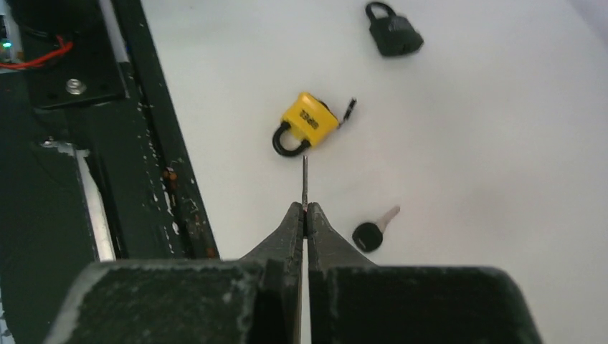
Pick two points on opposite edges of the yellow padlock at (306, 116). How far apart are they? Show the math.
True span ≈ 4.4 cm
Edges: (293, 103), (326, 136)
Span in pixels = sqrt((326 - 293)^2 + (136 - 103)^2) = 47 px
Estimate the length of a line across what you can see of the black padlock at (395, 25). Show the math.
True span ≈ 5.1 cm
Edges: (372, 36), (408, 20)
Span in pixels = sqrt((408 - 372)^2 + (36 - 20)^2) = 39 px
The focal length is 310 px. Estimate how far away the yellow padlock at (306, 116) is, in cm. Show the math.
Distance from the camera = focal length * true span / span in pixels = 310 * 4.4 / 47 = 29.0 cm
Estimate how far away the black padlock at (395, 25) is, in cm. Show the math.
Distance from the camera = focal length * true span / span in pixels = 310 * 5.1 / 39 = 40.5 cm
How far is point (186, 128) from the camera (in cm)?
29.1
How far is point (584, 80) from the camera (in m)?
0.465
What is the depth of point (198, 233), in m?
0.258
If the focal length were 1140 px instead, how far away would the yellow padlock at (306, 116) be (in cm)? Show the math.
Distance from the camera = focal length * true span / span in pixels = 1140 * 4.4 / 47 = 106.7 cm
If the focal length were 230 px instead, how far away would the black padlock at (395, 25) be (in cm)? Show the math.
Distance from the camera = focal length * true span / span in pixels = 230 * 5.1 / 39 = 30.1 cm
